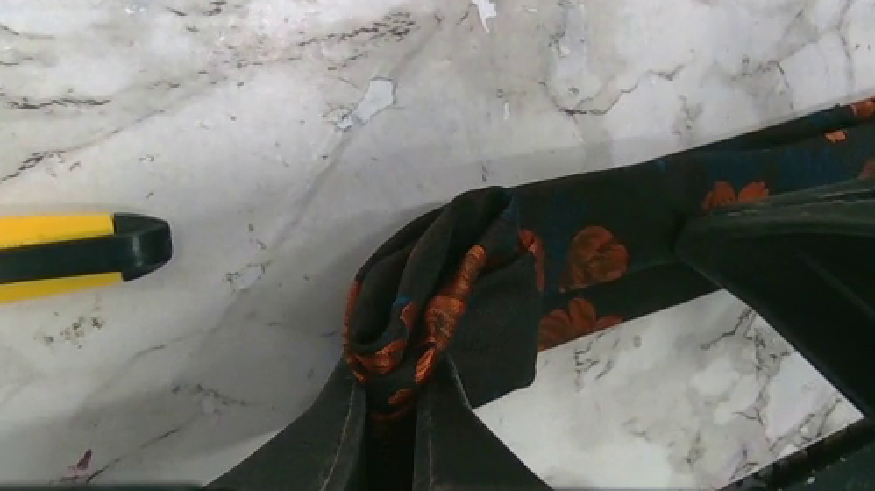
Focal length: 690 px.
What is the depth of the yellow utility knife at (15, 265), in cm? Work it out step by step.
Real span ~ 1.5 cm
Edges: (7, 218), (21, 299)
Apparent span = sqrt((21 - 7)**2 + (299 - 218)**2) = 82 px
Depth = focal length * real span / apparent span = 690 * 1.5 / 82 = 12.6 cm
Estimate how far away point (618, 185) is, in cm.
19.5
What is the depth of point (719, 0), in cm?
22.9
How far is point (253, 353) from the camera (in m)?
0.16
